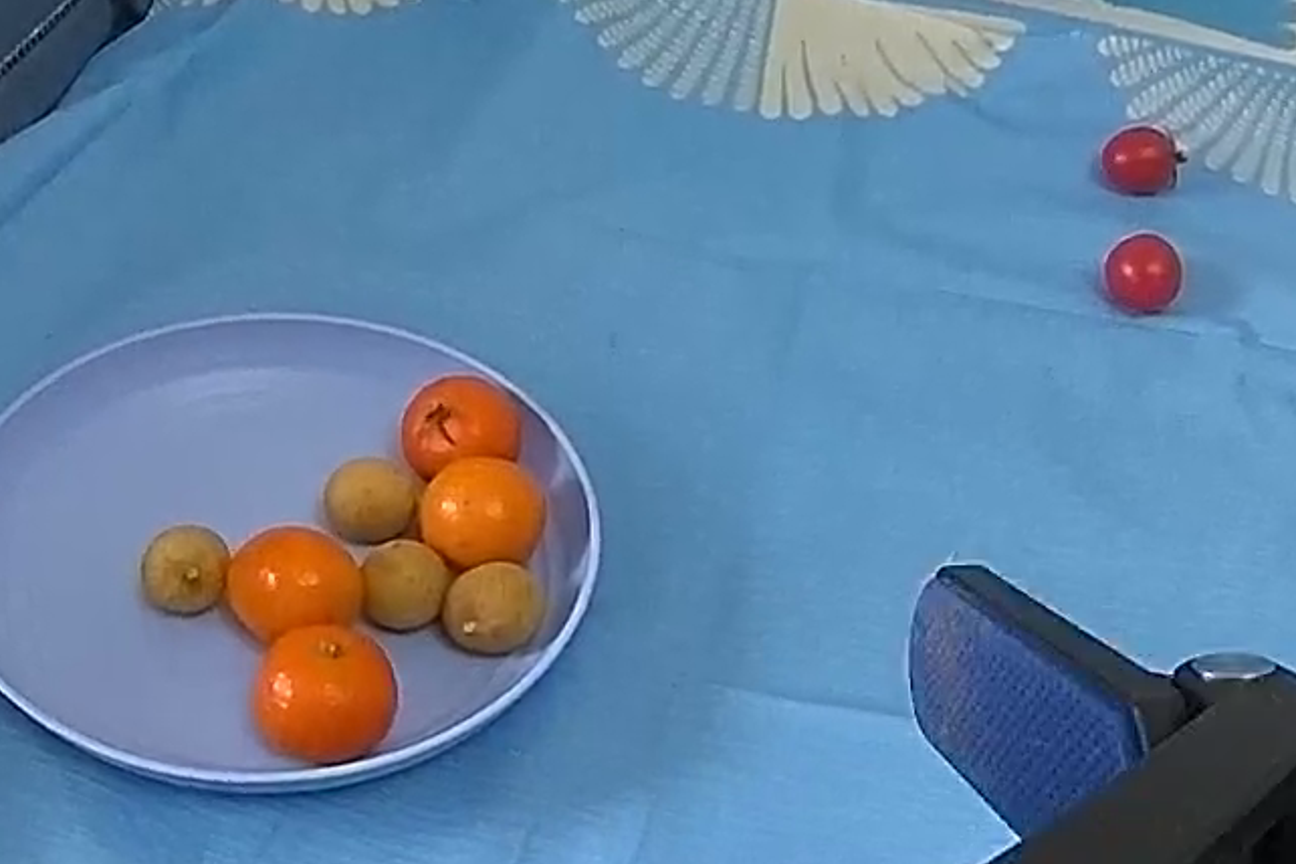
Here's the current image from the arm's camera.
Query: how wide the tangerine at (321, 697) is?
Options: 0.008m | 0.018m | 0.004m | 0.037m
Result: 0.037m
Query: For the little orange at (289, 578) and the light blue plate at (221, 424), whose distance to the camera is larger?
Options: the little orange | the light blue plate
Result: the light blue plate
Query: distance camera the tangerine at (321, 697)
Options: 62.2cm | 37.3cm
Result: 37.3cm
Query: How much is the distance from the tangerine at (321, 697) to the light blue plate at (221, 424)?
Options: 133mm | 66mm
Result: 133mm
